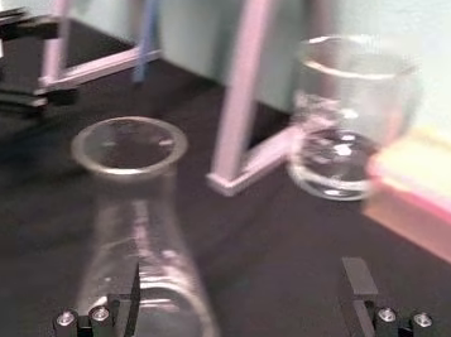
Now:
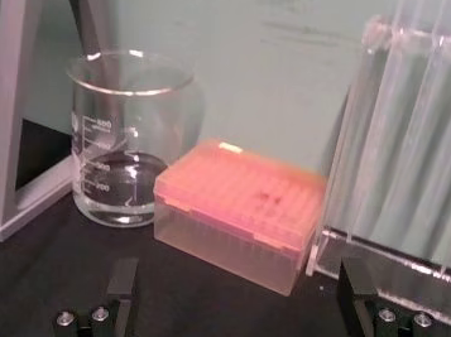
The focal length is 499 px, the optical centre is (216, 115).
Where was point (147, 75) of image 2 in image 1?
[367, 60]
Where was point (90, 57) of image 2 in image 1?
[314, 40]
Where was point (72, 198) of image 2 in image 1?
[286, 167]
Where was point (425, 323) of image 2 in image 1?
on the gripper
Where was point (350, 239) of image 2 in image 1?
out of view
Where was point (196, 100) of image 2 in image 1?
[413, 87]
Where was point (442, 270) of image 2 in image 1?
out of view
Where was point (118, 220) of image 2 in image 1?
[327, 192]
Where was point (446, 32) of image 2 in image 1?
out of view
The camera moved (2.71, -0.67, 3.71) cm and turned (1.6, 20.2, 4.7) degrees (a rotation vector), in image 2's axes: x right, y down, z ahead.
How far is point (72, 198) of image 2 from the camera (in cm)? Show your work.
Match in image 1: (286, 167)
Lens distortion: small
Without the rotation = (286, 167) rotated by (-1.6, -20.2, -4.7) degrees = (113, 183)
Shift in x = 113 − 72 = 41 px
Pixels from centre = 113 − 216 = -103 px
Depth = (focal length × move right − pixels from centre × move ahead) / shift = (499 × 2.71 − (-103) × 3.71) / 41 = (1352.29 − (-382.13)) / 41 = 1734.42 / 41 = 42.3 cm
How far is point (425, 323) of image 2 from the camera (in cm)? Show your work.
Match in image 1: it moves with the camera, so can't triangulate
Depth by eye ≈ 13.5 cm
